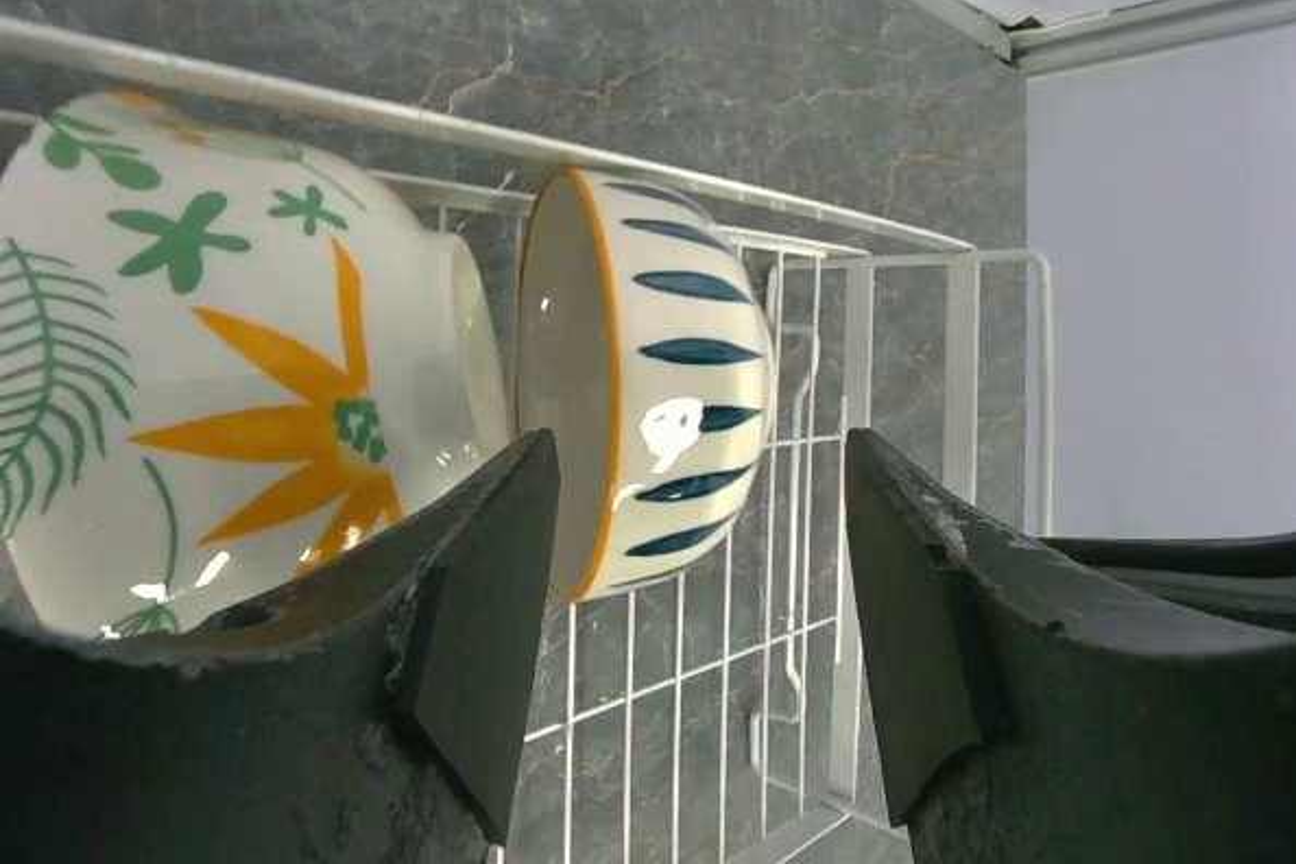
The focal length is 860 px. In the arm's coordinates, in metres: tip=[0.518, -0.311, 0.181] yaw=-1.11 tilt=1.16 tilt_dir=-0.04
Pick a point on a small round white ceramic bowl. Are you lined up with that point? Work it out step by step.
Small round white ceramic bowl: at (642, 324)
Spot straight below the gripper: (301, 423)
Error right in the image ≈ 0.013 m
Error up in the image ≈ 0.024 m
Image right, in the arm's axes = (cos(yaw), sin(yaw)) = (cos(-1.11), sin(-1.11)) = (0.445, -0.896)
Image up, in the arm's axes = (-sin(yaw), cos(yaw)) = (0.896, 0.445)
Move = error right × image right + error up × image up = 0.013 × (0.445, -0.896) + 0.024 × (0.896, 0.445) = (0.027, -0.001) m
New position = tip + move = (0.518, -0.311) + (0.027, -0.001) = (0.545, -0.312) m
Length of the move = √(0.027² + (-0.001)²) = 0.027 m
Lined up (within 0.02 m)? 0.027 ≥ 0.02, so no
